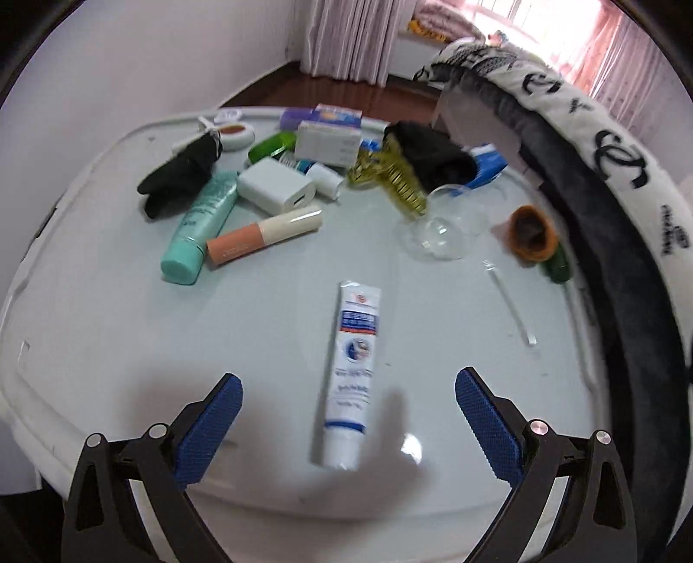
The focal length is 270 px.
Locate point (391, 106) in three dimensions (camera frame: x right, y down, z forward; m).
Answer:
(0.239, -1.088, 1.200)

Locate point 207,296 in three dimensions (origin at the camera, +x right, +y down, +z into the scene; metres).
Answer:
(-0.090, -0.002, 0.152)

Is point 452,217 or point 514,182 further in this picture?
point 514,182

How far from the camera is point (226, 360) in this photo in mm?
136

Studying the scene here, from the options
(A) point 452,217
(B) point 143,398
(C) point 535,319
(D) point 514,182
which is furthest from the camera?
(D) point 514,182

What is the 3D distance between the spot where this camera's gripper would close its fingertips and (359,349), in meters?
0.02

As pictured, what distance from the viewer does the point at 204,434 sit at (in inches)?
2.83

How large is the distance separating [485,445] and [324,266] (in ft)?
0.46

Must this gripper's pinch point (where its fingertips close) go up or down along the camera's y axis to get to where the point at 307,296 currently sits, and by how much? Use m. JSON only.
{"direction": "up", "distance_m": 0.038}

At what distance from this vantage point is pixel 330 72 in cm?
125.5

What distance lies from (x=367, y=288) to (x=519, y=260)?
0.16 m

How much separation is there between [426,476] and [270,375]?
10.5cm

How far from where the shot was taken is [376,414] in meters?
0.14

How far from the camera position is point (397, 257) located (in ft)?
0.62

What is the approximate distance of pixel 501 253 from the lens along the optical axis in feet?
0.70

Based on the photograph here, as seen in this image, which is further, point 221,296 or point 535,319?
point 535,319

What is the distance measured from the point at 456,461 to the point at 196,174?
0.27m

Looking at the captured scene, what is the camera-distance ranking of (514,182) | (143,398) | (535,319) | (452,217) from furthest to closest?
(514,182), (452,217), (535,319), (143,398)

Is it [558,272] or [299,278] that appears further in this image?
[558,272]

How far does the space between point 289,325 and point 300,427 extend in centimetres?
5.9

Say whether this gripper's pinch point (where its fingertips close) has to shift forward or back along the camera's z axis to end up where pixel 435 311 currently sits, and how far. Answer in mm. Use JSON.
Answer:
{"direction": "forward", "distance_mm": 43}

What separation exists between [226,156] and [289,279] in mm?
165

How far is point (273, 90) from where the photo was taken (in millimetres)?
1142

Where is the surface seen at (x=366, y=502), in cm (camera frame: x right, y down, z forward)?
(0.9, 10.7, 11.0)

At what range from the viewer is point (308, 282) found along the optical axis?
6.62 inches

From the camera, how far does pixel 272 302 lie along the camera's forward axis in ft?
0.52

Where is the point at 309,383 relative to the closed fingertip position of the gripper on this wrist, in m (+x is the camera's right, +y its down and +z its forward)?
(-0.023, 0.009, 0.009)
